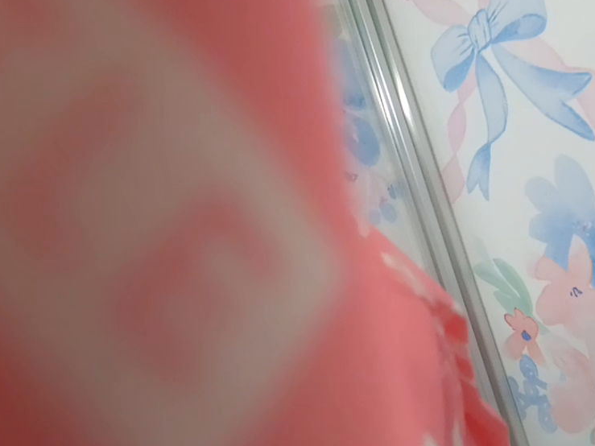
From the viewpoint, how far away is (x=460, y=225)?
562mm

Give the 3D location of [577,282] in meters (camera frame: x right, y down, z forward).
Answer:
(0.244, 0.049, 0.444)

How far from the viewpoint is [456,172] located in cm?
54.9

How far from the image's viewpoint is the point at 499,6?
450 millimetres

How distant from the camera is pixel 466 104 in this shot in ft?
1.69

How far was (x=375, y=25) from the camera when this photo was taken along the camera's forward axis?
1.902 feet

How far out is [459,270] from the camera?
1.850 feet

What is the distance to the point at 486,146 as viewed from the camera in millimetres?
502

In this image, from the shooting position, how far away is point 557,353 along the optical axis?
0.48 metres

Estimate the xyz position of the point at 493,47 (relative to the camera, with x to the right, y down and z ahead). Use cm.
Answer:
(17.6, -14.8, 46.6)

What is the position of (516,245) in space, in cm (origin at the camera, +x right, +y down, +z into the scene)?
(21.1, 2.1, 49.9)

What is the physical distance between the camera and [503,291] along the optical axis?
528mm
